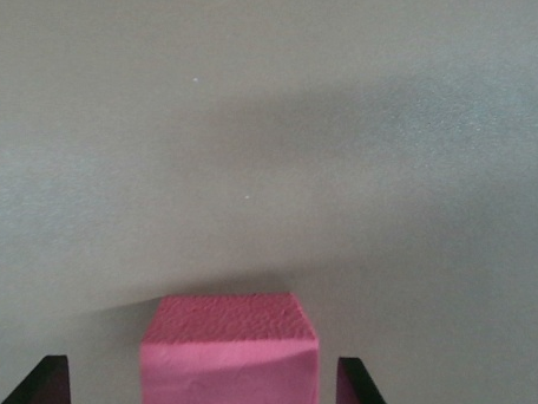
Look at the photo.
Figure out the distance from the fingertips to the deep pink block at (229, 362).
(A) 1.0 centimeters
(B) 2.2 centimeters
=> B
